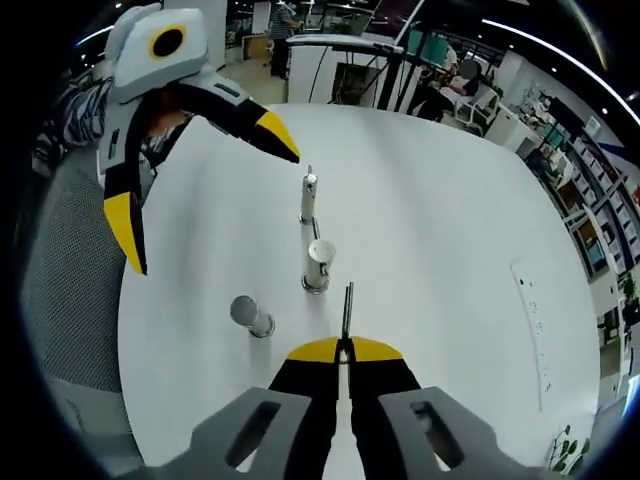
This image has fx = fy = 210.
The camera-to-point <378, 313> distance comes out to 20.1 cm.
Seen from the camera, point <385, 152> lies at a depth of 34.7 cm.
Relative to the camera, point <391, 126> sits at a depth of 41.3 cm.
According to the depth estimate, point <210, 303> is 17.9 cm from the camera.
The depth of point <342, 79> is 176.4 cm.
